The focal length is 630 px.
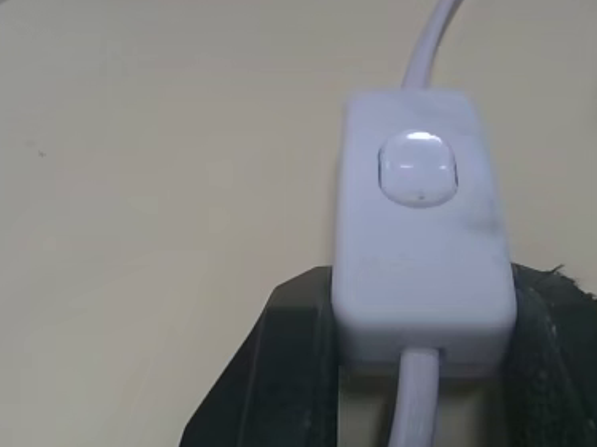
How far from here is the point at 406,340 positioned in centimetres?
7.8

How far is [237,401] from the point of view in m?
0.068

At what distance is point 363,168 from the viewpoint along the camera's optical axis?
0.313 ft

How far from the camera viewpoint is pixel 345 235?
0.284 ft

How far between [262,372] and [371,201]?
3.1 cm

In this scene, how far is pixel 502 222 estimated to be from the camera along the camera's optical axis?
3.36 inches

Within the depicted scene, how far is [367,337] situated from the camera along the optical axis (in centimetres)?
7.9

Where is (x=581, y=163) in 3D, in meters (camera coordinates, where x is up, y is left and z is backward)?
(0.012, -0.057, -0.123)

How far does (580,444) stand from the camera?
0.060 m

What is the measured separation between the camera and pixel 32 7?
20.5cm

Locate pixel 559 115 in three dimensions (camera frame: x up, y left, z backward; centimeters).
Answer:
(2.4, -5.7, -13.3)

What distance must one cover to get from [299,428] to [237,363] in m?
0.013

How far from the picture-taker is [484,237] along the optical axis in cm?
8.3

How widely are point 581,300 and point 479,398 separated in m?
0.028

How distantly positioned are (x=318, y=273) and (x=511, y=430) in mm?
34

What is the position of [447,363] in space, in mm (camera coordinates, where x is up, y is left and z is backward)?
(-18, -19, -80)
